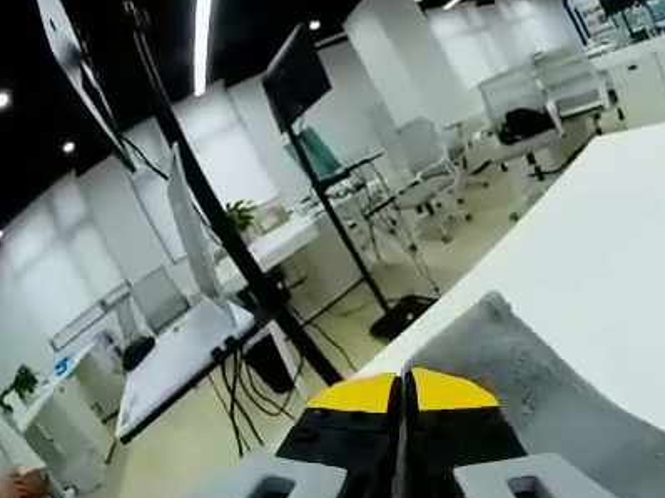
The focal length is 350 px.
Need the closer of pixel (x=393, y=81) and pixel (x=583, y=132) to the camera. Answer: Pixel (x=583, y=132)
Need the closer of pixel (x=365, y=149) and pixel (x=259, y=391) to the camera. Answer: Pixel (x=259, y=391)
Need the closer of pixel (x=238, y=15) and pixel (x=512, y=139) to the camera. Answer: Pixel (x=512, y=139)
Is it more than 0.31 m from the camera to pixel (x=465, y=353)? Reply YES or NO. Answer: NO
